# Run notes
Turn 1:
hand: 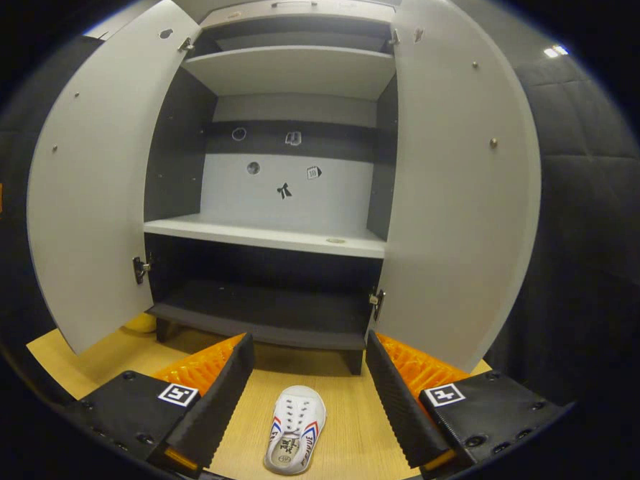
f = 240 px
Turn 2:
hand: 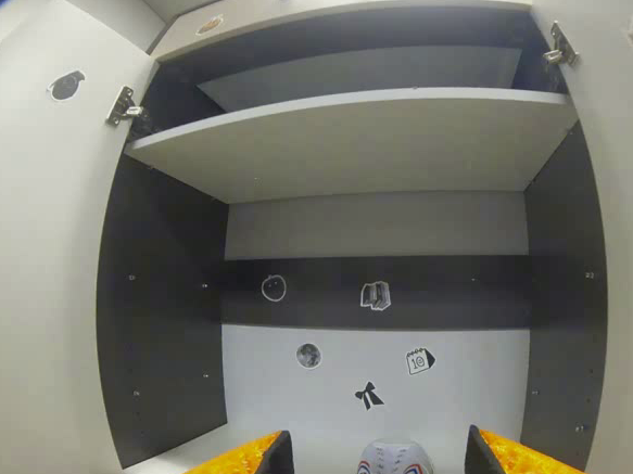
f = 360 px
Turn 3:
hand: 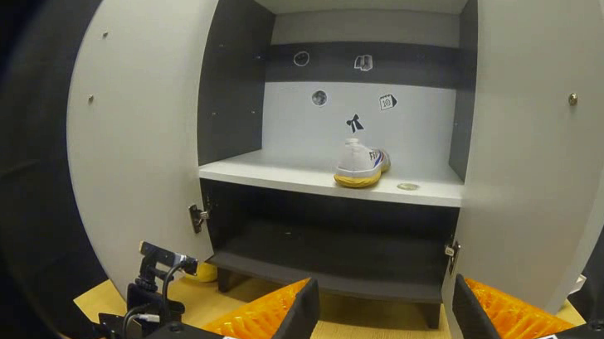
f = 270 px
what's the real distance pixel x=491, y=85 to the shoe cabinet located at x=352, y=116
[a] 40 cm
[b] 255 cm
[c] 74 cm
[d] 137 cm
[a] 40 cm

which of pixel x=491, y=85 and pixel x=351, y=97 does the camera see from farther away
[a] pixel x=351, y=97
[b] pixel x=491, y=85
[a] pixel x=351, y=97

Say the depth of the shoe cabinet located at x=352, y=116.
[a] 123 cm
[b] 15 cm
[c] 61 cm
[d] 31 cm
[c] 61 cm

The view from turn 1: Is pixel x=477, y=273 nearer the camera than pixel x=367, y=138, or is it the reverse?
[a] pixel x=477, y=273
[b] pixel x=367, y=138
[a] pixel x=477, y=273

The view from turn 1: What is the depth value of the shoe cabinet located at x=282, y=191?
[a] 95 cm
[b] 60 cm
[b] 60 cm

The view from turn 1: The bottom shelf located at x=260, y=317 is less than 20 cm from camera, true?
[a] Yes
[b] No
[b] No

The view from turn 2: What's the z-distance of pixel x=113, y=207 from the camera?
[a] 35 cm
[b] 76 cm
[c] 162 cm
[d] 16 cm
[a] 35 cm

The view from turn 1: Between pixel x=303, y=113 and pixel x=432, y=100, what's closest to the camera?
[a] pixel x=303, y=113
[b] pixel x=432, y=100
[b] pixel x=432, y=100

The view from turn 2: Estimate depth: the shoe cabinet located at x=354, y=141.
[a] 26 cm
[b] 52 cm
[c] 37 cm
[c] 37 cm

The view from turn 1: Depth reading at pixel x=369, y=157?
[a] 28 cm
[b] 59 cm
[b] 59 cm

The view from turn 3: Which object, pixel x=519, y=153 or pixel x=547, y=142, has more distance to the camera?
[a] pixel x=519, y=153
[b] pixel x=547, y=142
[a] pixel x=519, y=153

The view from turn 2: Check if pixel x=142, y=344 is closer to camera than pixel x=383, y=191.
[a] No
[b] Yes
[b] Yes

